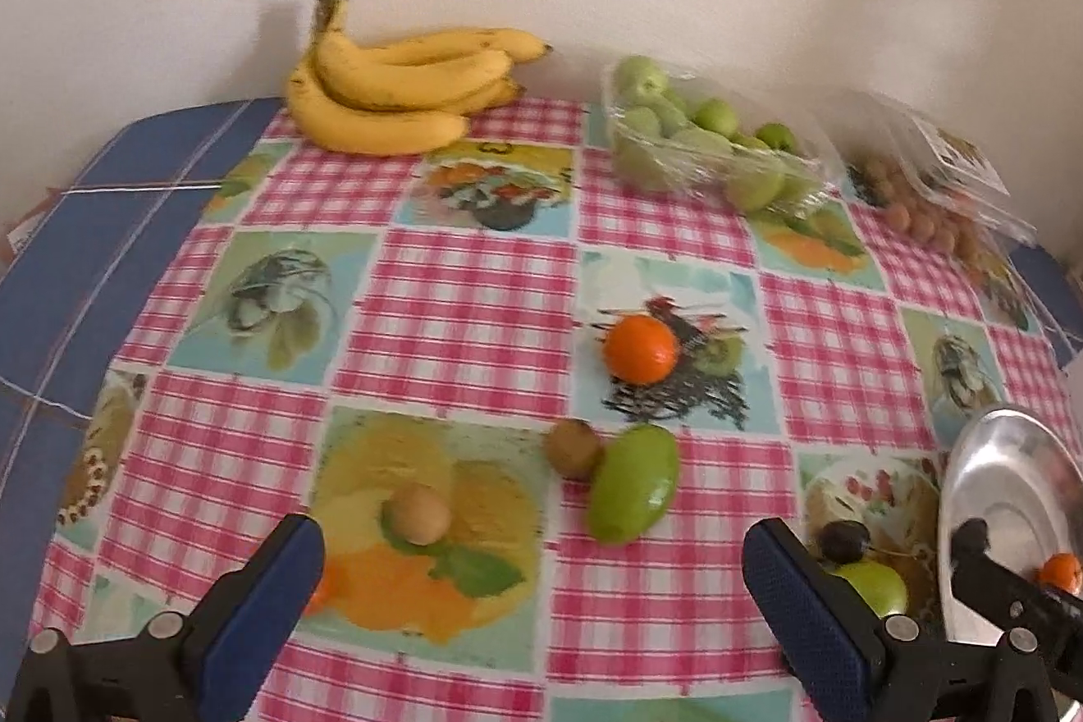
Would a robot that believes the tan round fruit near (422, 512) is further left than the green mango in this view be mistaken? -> no
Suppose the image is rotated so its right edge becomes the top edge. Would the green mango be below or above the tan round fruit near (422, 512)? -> above
